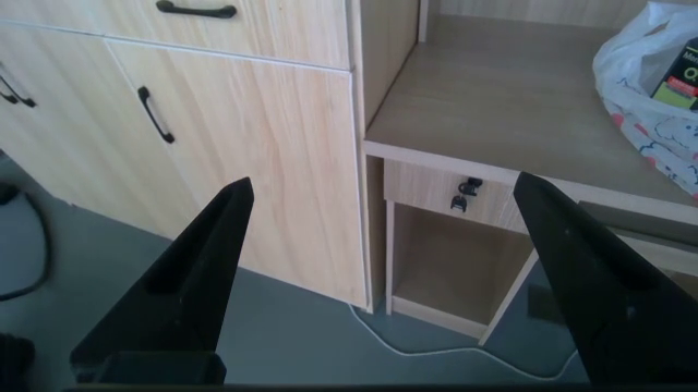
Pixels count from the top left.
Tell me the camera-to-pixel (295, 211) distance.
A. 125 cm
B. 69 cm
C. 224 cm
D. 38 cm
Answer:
B
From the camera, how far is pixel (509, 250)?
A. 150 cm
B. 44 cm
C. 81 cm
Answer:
C
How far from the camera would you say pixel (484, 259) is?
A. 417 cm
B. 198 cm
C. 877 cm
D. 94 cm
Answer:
D
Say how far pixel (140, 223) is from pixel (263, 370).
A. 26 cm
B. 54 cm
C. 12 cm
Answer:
B
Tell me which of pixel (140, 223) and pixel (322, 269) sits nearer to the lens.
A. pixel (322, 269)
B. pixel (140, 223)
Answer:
A
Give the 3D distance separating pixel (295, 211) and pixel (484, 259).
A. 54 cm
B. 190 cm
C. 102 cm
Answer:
A
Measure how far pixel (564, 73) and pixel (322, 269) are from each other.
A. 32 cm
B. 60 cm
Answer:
B
